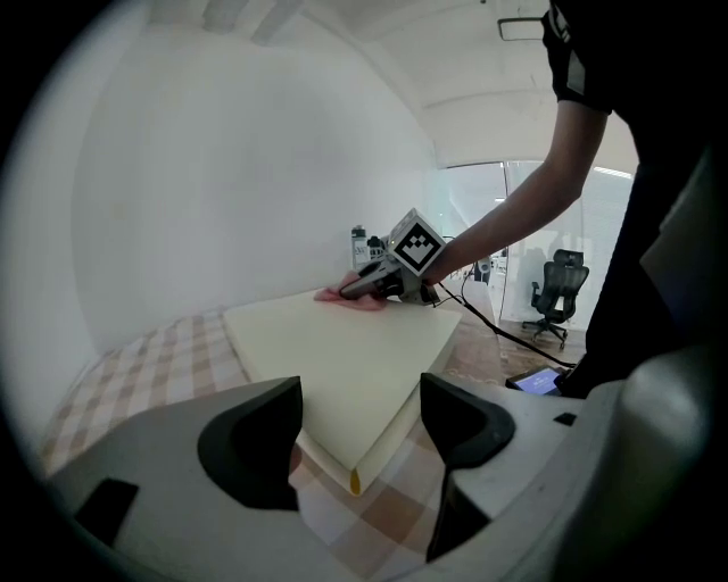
| camera range to the cloth seen at [330, 294] | 0.334m. |
| est. distance the cloth seen at [330, 294] to pixel [266, 317] | 0.160m. |
| farther target (pixel [229, 423], pixel [266, 317]) | Pixel [266, 317]. |
| distance from camera to pixel [519, 293] | 2.377m. |
| far object pixel [505, 169] vs pixel [327, 404] | Pixel [505, 169]. |
| more remote of pixel [238, 226] and pixel [416, 281] | Pixel [238, 226]. |
| pixel [416, 281] → pixel [327, 404] length | 0.224m. |
